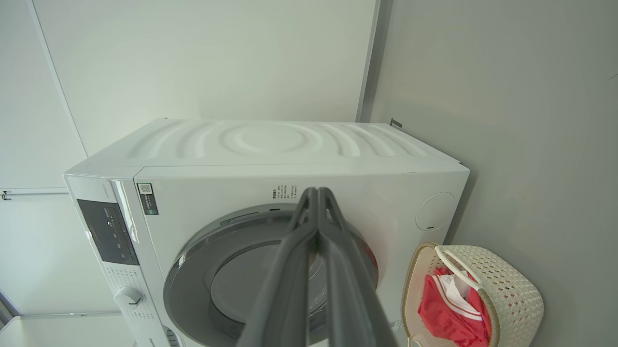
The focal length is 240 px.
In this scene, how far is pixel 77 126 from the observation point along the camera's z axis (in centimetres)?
64.7

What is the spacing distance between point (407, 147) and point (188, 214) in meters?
0.391

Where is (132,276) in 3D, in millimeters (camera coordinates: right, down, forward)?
(-288, 173, 388)

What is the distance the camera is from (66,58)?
582 millimetres

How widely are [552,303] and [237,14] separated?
844 millimetres

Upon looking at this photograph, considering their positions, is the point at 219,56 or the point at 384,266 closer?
the point at 384,266

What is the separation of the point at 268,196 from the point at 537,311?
40.2cm

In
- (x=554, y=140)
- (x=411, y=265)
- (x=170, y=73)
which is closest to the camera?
(x=554, y=140)

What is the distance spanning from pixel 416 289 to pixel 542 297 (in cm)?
18.2

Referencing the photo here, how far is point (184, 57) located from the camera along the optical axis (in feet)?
1.989

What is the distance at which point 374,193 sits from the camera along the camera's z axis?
0.365 metres

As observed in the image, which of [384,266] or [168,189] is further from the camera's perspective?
[384,266]

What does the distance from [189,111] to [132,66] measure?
169 millimetres

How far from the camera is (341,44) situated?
2.201 ft

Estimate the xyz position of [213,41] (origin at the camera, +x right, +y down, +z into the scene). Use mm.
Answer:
(-239, -336, 608)

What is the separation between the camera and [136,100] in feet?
2.067

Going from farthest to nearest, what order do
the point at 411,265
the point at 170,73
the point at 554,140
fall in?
1. the point at 170,73
2. the point at 411,265
3. the point at 554,140

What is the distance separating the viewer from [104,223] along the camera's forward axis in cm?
33.9

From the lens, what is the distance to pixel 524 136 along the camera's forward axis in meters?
0.324

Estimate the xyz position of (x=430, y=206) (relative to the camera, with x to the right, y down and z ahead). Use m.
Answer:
(0.210, 0.059, 0.403)

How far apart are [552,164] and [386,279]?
324 millimetres

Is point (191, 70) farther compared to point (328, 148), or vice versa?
point (191, 70)

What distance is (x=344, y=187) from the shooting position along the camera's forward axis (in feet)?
1.155
